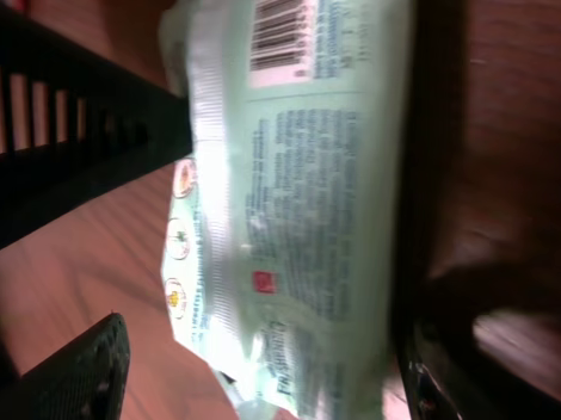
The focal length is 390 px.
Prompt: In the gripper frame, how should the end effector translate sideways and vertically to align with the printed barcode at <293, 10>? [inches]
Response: Right 0.3 in, up 2.9 in.

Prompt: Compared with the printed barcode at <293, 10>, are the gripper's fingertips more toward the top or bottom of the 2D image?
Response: Bottom.

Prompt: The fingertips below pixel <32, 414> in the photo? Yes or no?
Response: No.

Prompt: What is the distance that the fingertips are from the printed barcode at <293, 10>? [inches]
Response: 3.0 in.

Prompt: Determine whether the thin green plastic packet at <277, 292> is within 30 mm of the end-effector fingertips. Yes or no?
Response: Yes.

